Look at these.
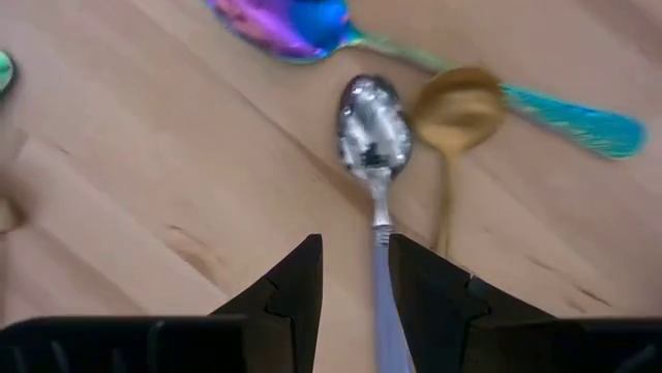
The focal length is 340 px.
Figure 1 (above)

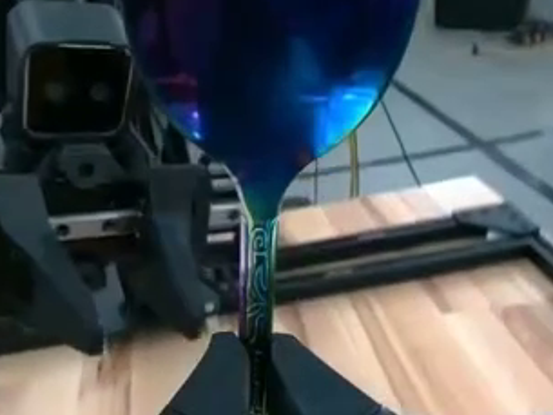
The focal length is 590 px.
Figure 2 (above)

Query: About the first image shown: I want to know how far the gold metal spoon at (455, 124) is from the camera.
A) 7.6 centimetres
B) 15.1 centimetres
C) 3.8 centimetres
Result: B
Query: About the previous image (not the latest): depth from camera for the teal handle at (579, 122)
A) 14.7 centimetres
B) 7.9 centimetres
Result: A
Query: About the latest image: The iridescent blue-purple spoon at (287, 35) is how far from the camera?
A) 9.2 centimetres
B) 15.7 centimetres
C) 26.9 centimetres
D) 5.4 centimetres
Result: A
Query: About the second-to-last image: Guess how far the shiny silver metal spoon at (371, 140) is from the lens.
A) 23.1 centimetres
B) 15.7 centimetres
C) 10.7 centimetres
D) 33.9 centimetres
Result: B
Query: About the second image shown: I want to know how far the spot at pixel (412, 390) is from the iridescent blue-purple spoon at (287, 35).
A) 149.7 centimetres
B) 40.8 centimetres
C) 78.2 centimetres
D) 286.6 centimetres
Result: B
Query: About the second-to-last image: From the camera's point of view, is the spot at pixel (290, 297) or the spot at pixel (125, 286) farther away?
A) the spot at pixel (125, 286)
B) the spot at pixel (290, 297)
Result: A
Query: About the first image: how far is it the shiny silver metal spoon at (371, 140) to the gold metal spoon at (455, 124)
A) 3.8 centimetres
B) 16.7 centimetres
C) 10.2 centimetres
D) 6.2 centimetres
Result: A
